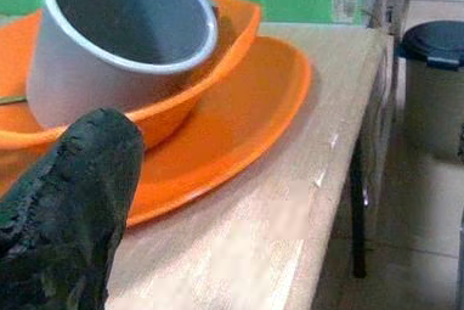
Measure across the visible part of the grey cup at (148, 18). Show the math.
Actual span ≈ 8.9 cm
Edges: (36, 43), (211, 5)
Span in pixels = √((211 − 36)² + (43 − 5)²) = 179 px
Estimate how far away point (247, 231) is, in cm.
22.1
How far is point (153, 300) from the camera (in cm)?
19.6
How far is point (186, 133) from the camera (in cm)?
28.3
